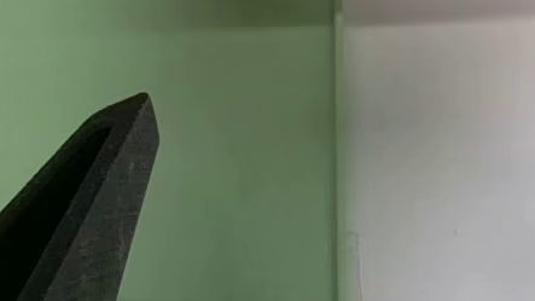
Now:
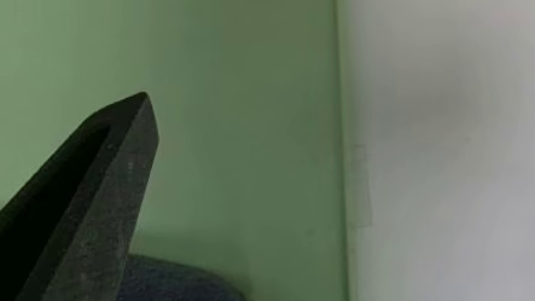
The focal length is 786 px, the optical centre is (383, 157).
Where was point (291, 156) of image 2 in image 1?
[287, 242]
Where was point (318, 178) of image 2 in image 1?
[311, 264]
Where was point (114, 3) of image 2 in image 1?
[119, 87]
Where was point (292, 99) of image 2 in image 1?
[289, 187]
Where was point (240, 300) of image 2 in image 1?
out of view
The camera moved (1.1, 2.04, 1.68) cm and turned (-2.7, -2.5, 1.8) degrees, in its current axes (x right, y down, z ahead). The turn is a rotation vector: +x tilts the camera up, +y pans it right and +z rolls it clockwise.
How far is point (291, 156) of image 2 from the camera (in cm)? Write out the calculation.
In image 1: (287, 242)
Lens distortion: small
Without the rotation = (287, 242) rotated by (2.7, 2.5, -1.8) degrees = (324, 207)
Shift in y = 207 - 156 = 51 px
Pixels from centre = 207 - 157 = 50 px
Depth = (focal length · move down - pixels from centre · move ahead) / shift = (786 · 2.04 - 50 · 1.68) / 51 = (1603.44 - 84) / 51 = 1519.44 / 51 = 29.8 cm
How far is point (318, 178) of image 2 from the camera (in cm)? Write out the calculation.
In image 1: (311, 264)
Lens distortion: small
Without the rotation = (311, 264) rotated by (2.7, 2.5, -1.8) degrees = (349, 228)
Shift in y = 228 - 178 = 50 px
Pixels from centre = 228 - 157 = 71 px
Depth = (focal length · move down - pixels from centre · move ahead) / shift = (786 · 2.04 - 71 · 1.68) / 50 = (1603.44 - 119.28) / 50 = 1484.16 / 50 = 29.7 cm
